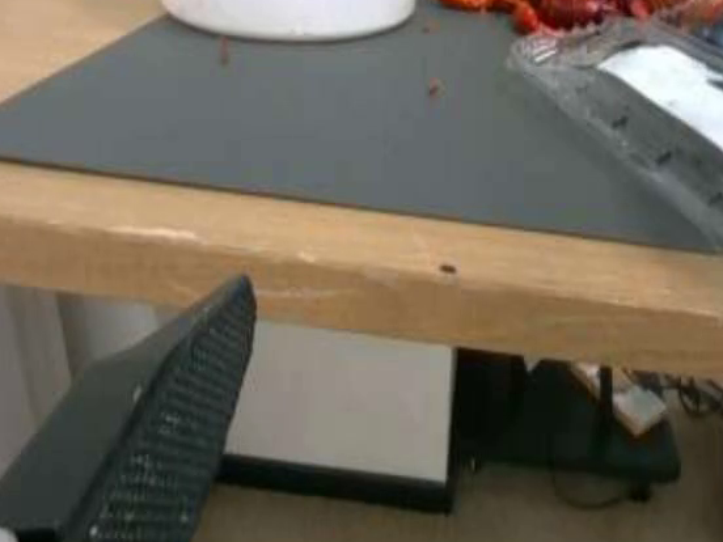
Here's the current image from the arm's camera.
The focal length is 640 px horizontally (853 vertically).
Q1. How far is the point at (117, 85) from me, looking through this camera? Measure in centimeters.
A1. Depth: 35.5 centimeters.

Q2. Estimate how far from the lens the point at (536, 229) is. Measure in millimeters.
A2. Close to 245 millimeters.

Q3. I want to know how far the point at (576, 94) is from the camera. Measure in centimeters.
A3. Close to 31.7 centimeters.

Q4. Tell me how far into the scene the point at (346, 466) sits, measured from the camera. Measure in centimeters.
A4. Close to 118.0 centimeters.

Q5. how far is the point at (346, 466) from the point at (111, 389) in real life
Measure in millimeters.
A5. They're about 1121 millimeters apart.

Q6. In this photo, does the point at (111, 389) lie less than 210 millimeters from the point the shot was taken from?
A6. Yep

